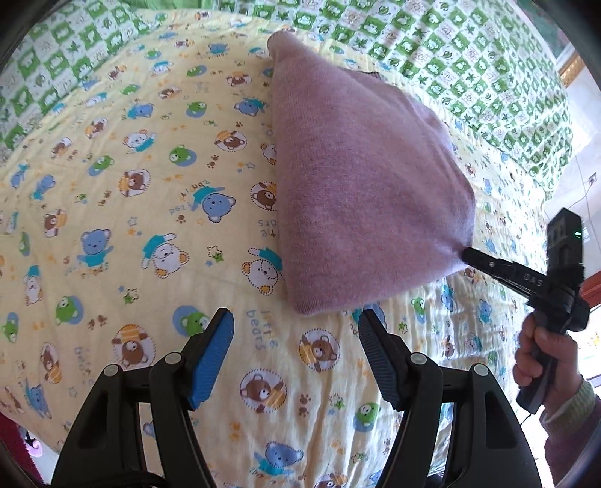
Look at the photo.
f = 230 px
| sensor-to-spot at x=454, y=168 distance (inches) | 8.5 |
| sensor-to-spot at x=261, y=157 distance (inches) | 8.9 |
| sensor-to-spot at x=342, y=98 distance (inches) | 7.0 |
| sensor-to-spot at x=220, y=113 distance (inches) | 9.0 |
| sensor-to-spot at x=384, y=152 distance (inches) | 7.1 |
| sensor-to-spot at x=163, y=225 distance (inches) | 6.7 |
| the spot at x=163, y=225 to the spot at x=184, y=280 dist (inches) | 2.0 |
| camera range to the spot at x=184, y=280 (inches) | 6.3 |
